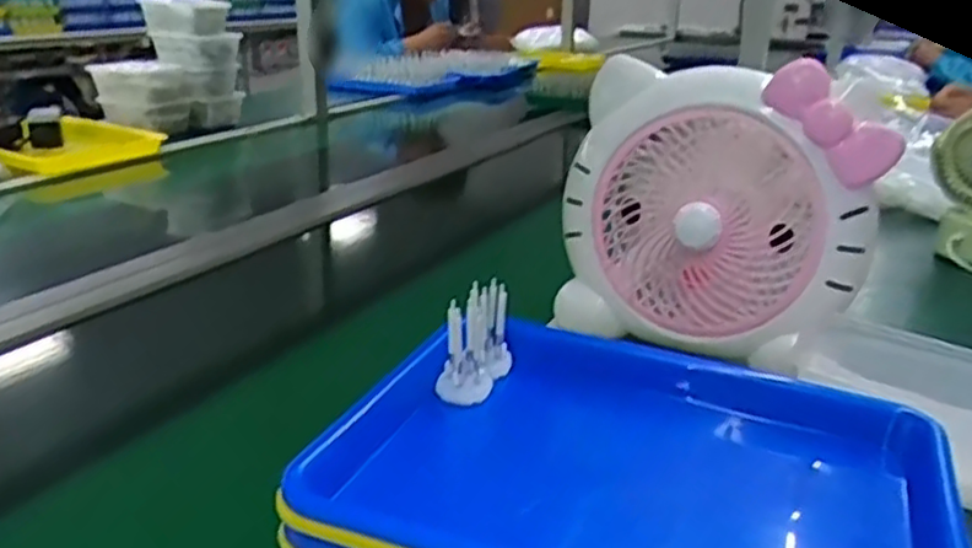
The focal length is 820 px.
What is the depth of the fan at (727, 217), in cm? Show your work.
Endpoints: (568, 172), (877, 235)
Real size ≈ 25.5 cm
Size in the image = √((877 − 568)² + (235 − 172)²) = 315 px
Distance from the camera = focal length × real size ÷ size in the image = 820 × 25.5 ÷ 315 = 66.4 cm
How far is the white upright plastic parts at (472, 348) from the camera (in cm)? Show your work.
Endpoints: (493, 278), (472, 405)
Real size ≈ 8.6 cm
Size in the image = √((493 − 472)² + (405 − 278)²) = 129 px
Distance from the camera = focal length × real size ÷ size in the image = 820 × 8.6 ÷ 129 = 54.7 cm
